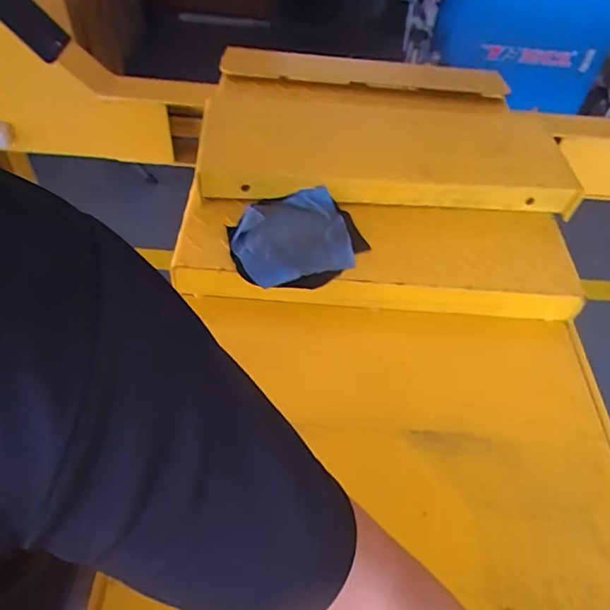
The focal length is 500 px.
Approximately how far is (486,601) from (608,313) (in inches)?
74.57

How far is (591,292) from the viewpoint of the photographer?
2.012m

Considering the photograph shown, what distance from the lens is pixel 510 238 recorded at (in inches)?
25.52

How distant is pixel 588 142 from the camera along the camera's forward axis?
0.913 metres

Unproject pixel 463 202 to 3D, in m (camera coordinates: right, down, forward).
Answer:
(0.210, -0.135, 0.669)

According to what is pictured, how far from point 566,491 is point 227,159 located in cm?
78.2

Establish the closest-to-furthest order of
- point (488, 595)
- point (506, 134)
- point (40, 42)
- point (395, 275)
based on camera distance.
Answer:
point (488, 595) < point (395, 275) < point (506, 134) < point (40, 42)

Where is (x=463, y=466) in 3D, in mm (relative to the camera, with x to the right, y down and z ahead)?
(159, 162, 505)

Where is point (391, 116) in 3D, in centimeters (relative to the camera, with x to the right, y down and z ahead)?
(13.4, -29.1, 78.0)

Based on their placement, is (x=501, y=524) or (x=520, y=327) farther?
(x=520, y=327)

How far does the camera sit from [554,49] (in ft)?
5.543

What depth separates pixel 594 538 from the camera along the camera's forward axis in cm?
46.9

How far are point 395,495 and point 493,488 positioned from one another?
0.313 feet

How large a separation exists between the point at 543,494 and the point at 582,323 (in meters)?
1.790

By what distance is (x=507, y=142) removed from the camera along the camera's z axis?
0.749 m

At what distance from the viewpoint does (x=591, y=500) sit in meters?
0.492

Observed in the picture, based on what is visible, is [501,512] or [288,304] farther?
[288,304]

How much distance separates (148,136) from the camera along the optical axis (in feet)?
3.330

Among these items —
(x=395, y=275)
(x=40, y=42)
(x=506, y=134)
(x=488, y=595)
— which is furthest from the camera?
(x=40, y=42)

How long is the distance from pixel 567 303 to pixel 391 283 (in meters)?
0.220

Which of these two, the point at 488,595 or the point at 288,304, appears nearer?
the point at 488,595

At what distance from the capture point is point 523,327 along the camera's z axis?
0.628 m

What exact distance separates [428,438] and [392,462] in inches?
1.96
